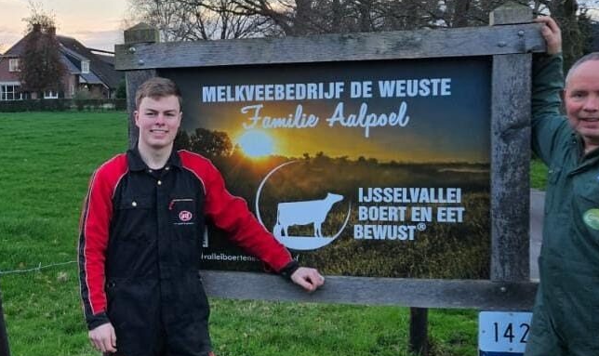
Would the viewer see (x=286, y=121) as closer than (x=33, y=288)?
Yes

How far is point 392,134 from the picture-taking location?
3.38 metres

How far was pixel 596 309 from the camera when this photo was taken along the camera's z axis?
2717 millimetres

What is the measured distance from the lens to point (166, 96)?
131 inches

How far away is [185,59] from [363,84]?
2.85 feet

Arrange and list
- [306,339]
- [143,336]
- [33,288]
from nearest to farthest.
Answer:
1. [143,336]
2. [306,339]
3. [33,288]

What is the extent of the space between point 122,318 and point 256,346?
2.82m

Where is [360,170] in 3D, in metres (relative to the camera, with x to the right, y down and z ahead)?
(0.28, -0.03, 3.43)

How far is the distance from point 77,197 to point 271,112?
1144 centimetres

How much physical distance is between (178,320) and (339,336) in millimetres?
3057

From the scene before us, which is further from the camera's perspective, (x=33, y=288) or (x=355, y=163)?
(x=33, y=288)

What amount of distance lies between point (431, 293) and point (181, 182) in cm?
124

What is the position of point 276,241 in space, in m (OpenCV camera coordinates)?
(-0.11, 0.30, 3.53)

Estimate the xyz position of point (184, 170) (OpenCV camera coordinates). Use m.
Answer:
(-0.53, -0.03, 3.39)

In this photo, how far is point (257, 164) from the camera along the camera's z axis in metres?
3.58

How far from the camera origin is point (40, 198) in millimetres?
13860

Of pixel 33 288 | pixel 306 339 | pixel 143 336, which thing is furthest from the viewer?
pixel 33 288

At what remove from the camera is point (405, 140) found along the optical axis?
3.37 m

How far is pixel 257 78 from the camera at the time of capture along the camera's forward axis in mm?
3521

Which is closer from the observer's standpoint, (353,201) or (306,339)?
(353,201)

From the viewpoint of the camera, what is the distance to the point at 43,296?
763cm

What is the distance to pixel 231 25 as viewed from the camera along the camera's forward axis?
1472 inches

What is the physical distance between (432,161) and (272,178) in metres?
0.76
